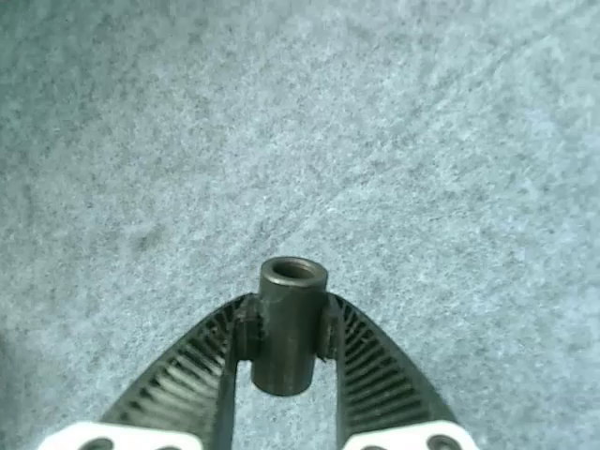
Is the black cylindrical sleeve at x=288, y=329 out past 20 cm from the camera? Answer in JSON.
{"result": false}
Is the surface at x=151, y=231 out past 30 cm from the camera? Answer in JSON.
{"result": false}
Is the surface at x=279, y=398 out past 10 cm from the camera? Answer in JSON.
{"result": true}
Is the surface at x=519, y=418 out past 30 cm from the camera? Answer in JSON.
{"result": false}
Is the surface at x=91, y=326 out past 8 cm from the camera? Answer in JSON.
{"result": true}
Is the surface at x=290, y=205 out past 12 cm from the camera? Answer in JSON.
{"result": true}
